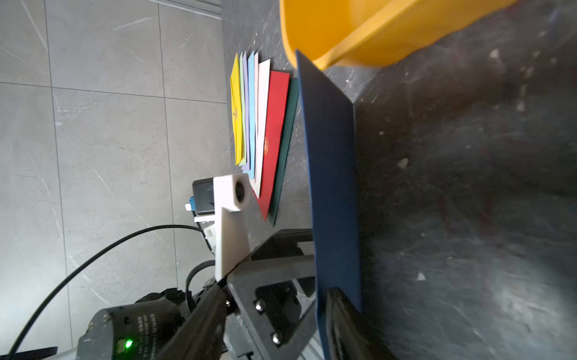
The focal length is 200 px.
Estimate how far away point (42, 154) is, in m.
0.503
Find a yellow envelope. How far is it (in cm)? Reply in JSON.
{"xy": [235, 76], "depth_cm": 48.6}
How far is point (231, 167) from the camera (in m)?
0.633
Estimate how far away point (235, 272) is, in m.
0.142
